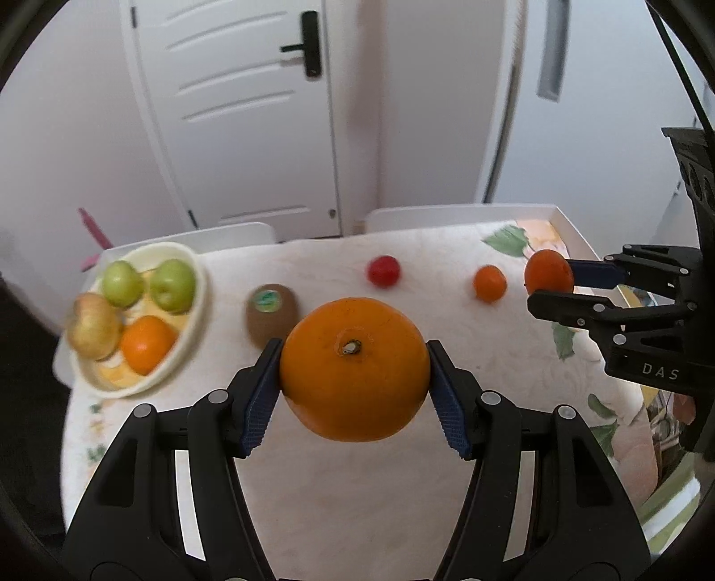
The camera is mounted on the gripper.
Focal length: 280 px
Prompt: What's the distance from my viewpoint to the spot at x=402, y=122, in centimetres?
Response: 68.4 centimetres

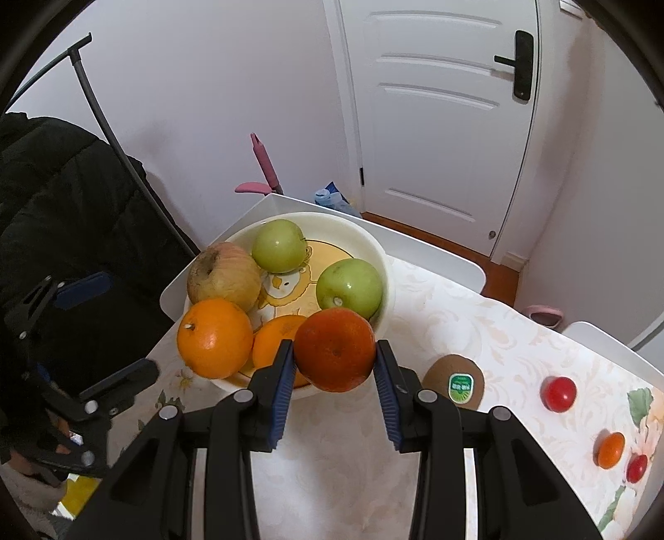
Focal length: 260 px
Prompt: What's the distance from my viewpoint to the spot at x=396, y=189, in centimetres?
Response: 119.5 centimetres

